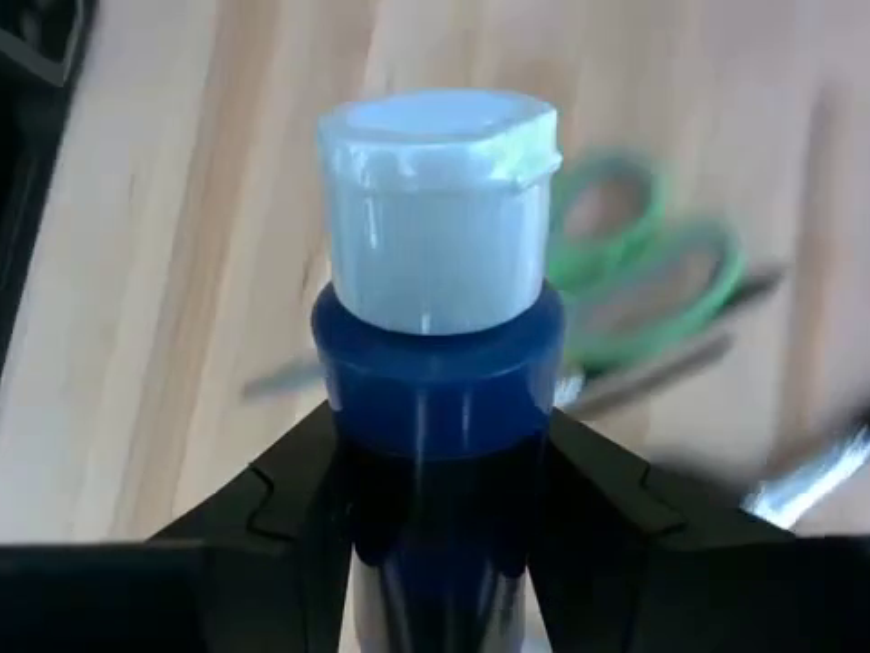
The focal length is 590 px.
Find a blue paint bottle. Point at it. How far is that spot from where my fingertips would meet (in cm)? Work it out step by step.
Where the fingertips would meet: pixel (445, 423), depth ~ 10.9 cm
Blue paint bottle: pixel (439, 309), depth ~ 6.2 cm
Forward = object depth - fingertip depth = 6.2 - 10.9 = -4.7 cm
Right of the fingertips ~ -0.5 cm
Down from the fingertips ~ -2.0 cm
Total distance = sqrt(forward**2 + right**2 + down**2) = sqrt((-4.7)**2 + (-0.5)**2 + (-2.0)**2) = 5.1 cm
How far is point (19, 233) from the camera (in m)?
0.272
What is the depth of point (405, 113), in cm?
6.3
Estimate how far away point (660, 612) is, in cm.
6.2
